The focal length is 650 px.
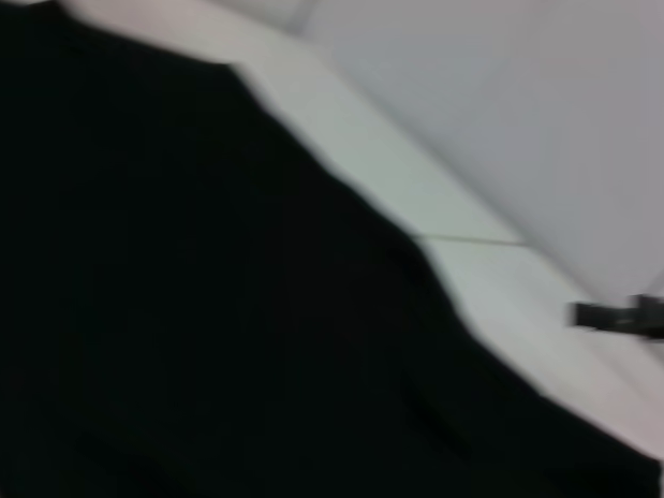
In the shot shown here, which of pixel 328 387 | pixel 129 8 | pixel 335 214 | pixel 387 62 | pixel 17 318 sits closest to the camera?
pixel 17 318

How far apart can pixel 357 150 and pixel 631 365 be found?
44.7 cm

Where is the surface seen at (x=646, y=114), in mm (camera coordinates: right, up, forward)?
(410, 176, 866)

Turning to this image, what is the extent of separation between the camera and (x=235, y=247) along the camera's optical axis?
1.626 ft

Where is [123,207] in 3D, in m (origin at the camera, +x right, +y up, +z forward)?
(-0.144, 0.029, 0.455)

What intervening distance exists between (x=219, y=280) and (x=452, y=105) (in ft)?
2.234

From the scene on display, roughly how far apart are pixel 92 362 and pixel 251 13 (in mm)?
928

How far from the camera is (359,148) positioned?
0.921 meters

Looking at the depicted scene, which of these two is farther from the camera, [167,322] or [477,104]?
[477,104]

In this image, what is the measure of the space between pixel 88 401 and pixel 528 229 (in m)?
0.780

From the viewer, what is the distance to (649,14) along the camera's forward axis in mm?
856

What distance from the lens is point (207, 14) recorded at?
101.7 centimetres

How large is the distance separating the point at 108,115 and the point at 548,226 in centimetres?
64.2

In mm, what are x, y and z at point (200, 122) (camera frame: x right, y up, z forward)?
(-131, 125, 650)

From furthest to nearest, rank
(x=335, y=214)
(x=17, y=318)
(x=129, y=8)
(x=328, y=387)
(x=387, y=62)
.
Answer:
(x=387, y=62)
(x=129, y=8)
(x=335, y=214)
(x=328, y=387)
(x=17, y=318)

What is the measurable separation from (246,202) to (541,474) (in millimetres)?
317

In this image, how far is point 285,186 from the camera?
2.123ft

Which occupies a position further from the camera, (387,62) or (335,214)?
(387,62)

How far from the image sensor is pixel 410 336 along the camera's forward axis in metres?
0.538

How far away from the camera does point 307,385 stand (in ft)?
1.336

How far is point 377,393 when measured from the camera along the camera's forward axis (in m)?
0.444

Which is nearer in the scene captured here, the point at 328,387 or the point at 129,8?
the point at 328,387

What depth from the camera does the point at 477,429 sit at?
47.8cm
